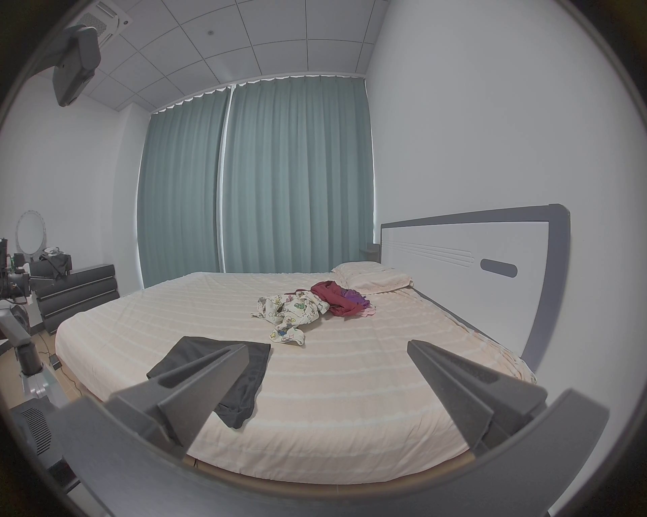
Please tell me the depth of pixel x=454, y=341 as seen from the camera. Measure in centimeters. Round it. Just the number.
49
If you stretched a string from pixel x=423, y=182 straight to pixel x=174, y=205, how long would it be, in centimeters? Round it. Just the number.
272
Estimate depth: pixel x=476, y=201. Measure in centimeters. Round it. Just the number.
51
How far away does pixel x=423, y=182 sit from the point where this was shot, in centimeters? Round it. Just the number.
89
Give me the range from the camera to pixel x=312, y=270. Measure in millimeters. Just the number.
1998
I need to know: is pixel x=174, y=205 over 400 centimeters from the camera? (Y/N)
N
